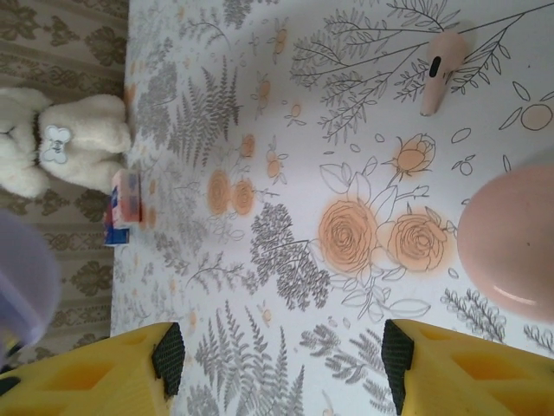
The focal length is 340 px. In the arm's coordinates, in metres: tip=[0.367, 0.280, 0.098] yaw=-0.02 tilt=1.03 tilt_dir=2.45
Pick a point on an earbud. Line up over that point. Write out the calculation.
Earbud: pixel (447, 51)
Where the gripper would land: (436, 303)
Error right in the image ≈ 0.019 m
Error up in the image ≈ 0.100 m
Image right, in the arm's axes = (cos(yaw), sin(yaw)) = (cos(-0.02), sin(-0.02)) = (1.000, -0.020)
Image up, in the arm's axes = (-sin(yaw), cos(yaw)) = (0.020, 1.000)
Move = error right × image right + error up × image up = 0.019 × (1.000, -0.020) + 0.100 × (0.020, 1.000) = (0.021, 0.100) m
New position = tip + move = (0.367, 0.280) + (0.021, 0.100) = (0.388, 0.380) m
Distance to move = √(0.021² + 0.100²) = 0.102 m
Lined up to begin with (within 0.02 m)? 0.102 ≥ 0.02, so no
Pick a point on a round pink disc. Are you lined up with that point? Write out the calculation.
Round pink disc: pixel (506, 221)
Where the gripper would land: (436, 303)
Error right in the image ≈ 0.036 m
Error up in the image ≈ 0.031 m
Image right, in the arm's axes = (cos(yaw), sin(yaw)) = (cos(-0.02), sin(-0.02)) = (1.000, -0.020)
Image up, in the arm's axes = (-sin(yaw), cos(yaw)) = (0.020, 1.000)
Move = error right × image right + error up × image up = 0.036 × (1.000, -0.020) + 0.031 × (0.020, 1.000) = (0.037, 0.030) m
New position = tip + move = (0.367, 0.280) + (0.037, 0.030) = (0.404, 0.310) m
Distance to move = √(0.037² + 0.030²) = 0.048 m
Lined up (within 0.02 m)? 0.048 ≥ 0.02, so no
